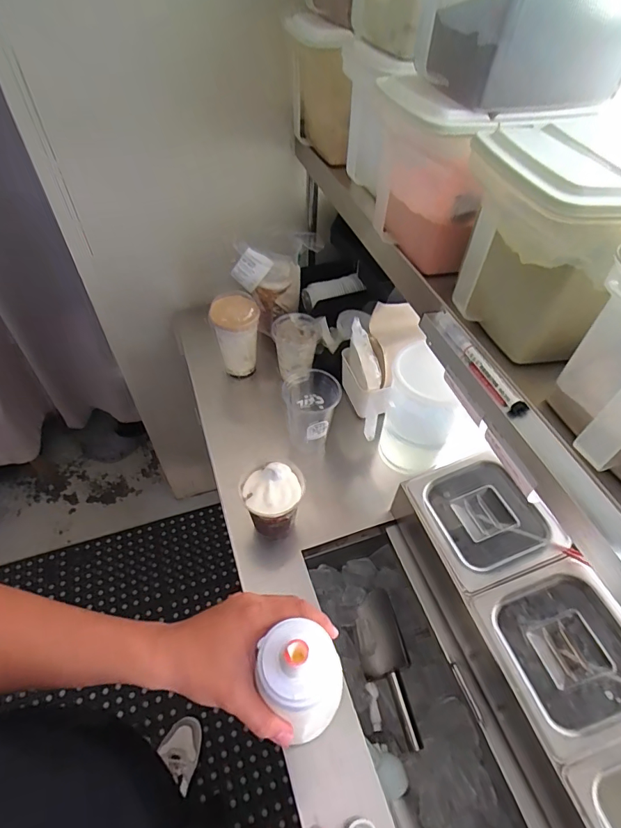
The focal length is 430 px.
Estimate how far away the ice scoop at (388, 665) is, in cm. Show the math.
Edge pixels: (366, 594), (413, 751)
True size ≈ 29.0 cm
Apparent size = √((413 - 366)² + (751 - 594)²) = 164 px
Distance = focal length × true size / apparent size = 430 × 29.0 / 164 = 76.0 cm
